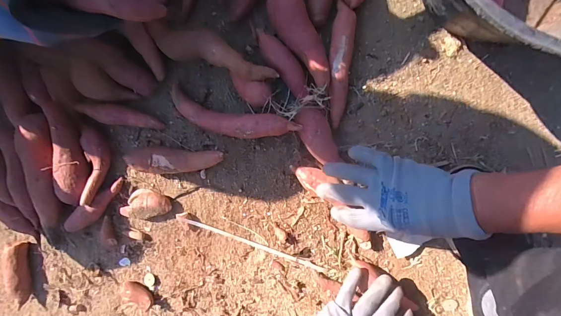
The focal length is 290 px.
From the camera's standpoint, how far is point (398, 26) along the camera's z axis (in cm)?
38.4

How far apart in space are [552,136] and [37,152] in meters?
0.703

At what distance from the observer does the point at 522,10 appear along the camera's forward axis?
0.360 m

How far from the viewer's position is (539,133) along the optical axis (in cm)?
37.3

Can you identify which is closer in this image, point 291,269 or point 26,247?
point 291,269

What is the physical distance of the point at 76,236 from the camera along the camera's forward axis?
1.565 feet

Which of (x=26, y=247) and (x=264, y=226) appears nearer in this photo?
(x=264, y=226)

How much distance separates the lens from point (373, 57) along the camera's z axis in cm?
39.2

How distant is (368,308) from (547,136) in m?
0.317

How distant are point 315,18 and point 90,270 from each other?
521 millimetres

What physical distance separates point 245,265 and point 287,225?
0.304 feet

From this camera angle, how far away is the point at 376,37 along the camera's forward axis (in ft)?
1.280

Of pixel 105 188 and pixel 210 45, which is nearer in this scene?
pixel 210 45

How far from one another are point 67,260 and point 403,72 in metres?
0.604

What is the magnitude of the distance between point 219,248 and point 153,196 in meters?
0.128

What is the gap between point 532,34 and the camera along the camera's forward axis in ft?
0.701

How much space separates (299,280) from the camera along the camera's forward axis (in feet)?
1.433

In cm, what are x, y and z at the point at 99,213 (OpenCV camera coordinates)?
(-27.9, 8.5, 44.8)

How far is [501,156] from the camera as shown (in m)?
0.380

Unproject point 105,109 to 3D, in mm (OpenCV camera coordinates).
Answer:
(-258, -72, 430)

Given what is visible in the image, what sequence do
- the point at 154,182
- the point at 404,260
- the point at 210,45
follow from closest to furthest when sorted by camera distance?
the point at 210,45
the point at 404,260
the point at 154,182

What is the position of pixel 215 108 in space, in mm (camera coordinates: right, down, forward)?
(-97, -73, 430)

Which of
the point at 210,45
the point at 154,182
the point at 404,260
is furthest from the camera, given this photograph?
the point at 154,182
